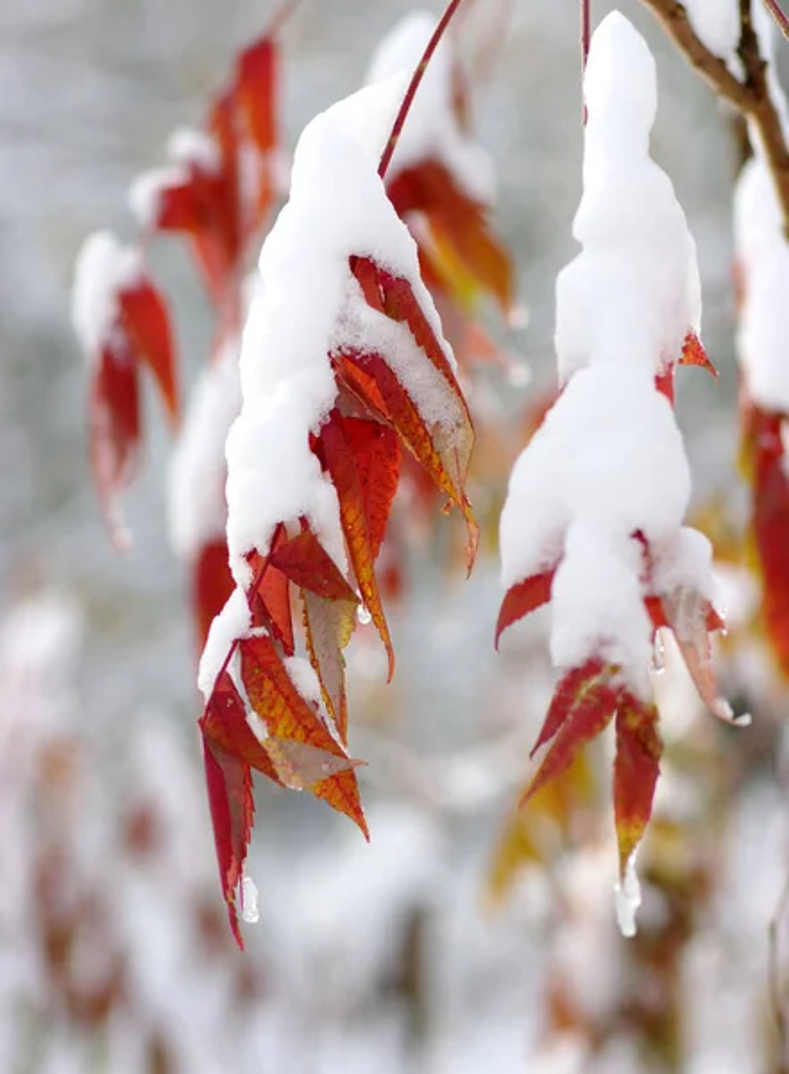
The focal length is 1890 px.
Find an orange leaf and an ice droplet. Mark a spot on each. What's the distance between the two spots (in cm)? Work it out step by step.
Orange leaf: pixel (356, 518), depth ≈ 44.0 cm
Ice droplet: pixel (627, 899), depth ≈ 44.7 cm
Offset in the image plane ≈ 11.0 cm
Depth offset = 44.7 - 44.0 = 0.7 cm
Distance = sqrt(offset in the image plane^2 + depth offset^2) = sqrt(11.0^2 + 0.7^2) = 11.0 cm
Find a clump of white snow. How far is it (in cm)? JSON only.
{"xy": [614, 383], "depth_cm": 44.9}
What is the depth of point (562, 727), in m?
0.428
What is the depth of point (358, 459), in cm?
44.8
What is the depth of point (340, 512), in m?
0.440
